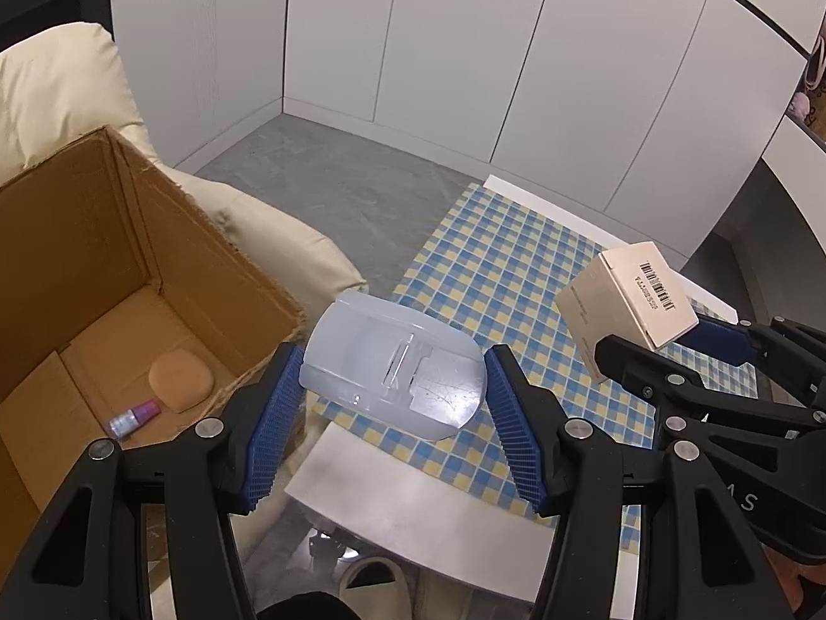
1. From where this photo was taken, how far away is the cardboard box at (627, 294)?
14 centimeters
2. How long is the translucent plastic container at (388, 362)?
6 centimeters
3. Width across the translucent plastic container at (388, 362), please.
3 centimeters
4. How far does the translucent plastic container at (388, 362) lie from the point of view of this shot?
11 centimeters
